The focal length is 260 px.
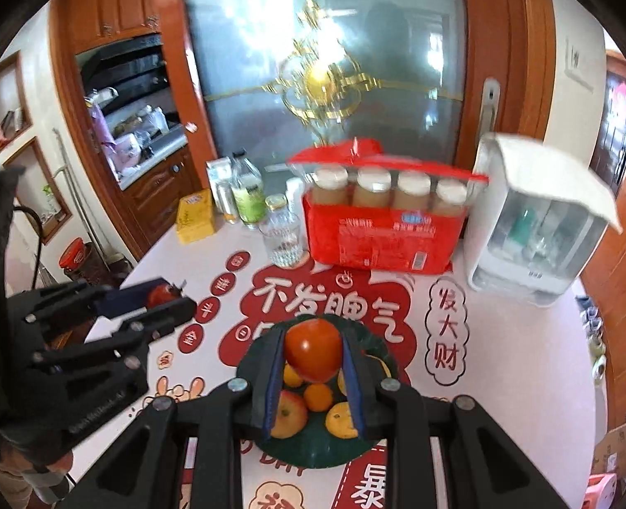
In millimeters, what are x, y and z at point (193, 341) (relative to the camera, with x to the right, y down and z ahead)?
(-217, 156, 403)

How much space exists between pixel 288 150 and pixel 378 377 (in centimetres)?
58.2

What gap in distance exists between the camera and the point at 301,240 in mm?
516

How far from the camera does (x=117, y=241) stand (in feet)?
3.880

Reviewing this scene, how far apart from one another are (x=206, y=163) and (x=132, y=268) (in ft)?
3.681

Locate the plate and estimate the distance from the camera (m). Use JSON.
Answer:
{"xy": [311, 453], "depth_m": 0.256}

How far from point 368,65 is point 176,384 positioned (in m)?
0.682

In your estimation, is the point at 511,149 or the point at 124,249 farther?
the point at 124,249

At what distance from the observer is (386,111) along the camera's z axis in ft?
1.445

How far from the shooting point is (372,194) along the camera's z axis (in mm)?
380

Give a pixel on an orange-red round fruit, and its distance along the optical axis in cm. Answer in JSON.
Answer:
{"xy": [313, 349], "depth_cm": 10.1}

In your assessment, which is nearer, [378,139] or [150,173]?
[378,139]

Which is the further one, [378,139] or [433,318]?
[378,139]

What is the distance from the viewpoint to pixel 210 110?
544 mm

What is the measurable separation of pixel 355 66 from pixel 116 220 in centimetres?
128.9

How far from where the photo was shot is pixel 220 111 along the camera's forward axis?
541 mm

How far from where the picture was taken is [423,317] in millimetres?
404

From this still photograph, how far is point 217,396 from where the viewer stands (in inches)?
2.65

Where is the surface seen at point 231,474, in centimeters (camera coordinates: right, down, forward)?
(-2.0, 5.2, 4.0)
